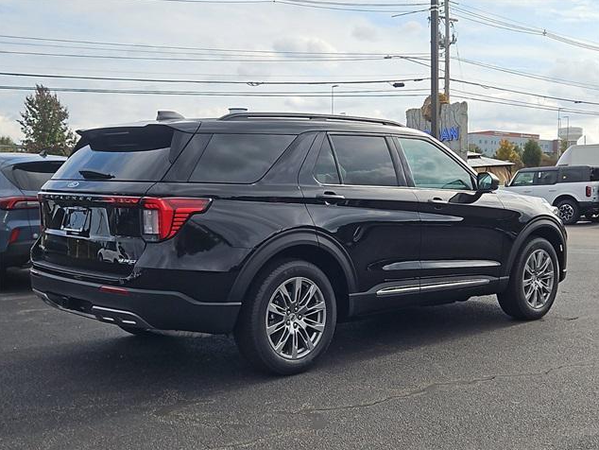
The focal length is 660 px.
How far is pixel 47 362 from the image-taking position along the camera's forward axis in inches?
196

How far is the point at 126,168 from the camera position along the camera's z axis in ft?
14.7

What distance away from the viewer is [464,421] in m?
3.89

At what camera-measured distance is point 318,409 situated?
4064mm

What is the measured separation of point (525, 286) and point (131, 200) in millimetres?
3929

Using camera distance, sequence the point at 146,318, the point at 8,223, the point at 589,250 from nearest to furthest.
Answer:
1. the point at 146,318
2. the point at 8,223
3. the point at 589,250

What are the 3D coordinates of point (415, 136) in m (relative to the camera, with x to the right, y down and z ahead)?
(1.00, -0.76, 5.71)

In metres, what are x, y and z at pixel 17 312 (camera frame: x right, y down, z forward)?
(-2.86, 0.89, 6.70)

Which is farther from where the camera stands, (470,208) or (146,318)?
(470,208)

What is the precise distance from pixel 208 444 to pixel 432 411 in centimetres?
139

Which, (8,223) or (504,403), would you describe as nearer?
(504,403)

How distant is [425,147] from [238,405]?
285 cm

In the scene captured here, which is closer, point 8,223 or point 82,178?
point 82,178

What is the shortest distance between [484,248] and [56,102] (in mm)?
67812

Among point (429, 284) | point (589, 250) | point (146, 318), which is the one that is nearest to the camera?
point (146, 318)

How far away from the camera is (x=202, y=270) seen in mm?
4211

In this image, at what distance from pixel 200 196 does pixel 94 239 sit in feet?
2.57

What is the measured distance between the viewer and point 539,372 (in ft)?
15.8

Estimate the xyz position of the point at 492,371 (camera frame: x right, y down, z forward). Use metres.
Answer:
(1.41, 1.06, 4.81)

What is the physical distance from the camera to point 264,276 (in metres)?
4.49

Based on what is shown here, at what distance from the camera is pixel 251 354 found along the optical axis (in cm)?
448

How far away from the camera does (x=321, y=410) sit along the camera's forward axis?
13.3 feet

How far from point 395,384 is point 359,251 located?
1.02 m
